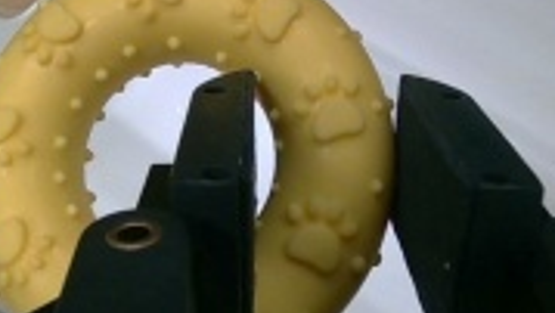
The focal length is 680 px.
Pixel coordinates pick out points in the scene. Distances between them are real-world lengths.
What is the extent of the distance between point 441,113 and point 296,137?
0.073 feet

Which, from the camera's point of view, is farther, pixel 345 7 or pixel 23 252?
pixel 345 7

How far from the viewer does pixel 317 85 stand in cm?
10.0

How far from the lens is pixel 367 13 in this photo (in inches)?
13.21

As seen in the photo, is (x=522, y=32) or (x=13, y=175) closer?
(x=13, y=175)

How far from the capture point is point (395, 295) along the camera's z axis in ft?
1.02

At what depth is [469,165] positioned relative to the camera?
79mm

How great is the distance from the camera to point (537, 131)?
0.32m

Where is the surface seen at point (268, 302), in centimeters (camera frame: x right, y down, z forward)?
(-0.1, 2.1, 9.8)

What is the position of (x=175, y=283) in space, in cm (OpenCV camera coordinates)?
(-1.0, 1.2, 6.5)

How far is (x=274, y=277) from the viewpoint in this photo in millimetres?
99

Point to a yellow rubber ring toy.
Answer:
(82, 69)

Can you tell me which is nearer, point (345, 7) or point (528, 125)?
point (528, 125)

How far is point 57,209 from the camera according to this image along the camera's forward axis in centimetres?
10.0

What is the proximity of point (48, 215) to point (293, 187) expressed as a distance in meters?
0.04

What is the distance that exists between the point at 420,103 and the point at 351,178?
15 mm

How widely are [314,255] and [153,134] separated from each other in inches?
10.70

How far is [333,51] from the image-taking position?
0.10 meters
